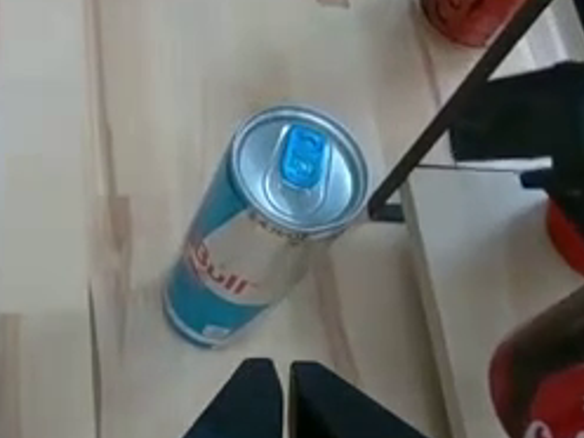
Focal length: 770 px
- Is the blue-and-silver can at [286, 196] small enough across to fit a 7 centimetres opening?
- Yes
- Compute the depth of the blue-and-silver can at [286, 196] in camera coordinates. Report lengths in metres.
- Depth: 0.266 metres.
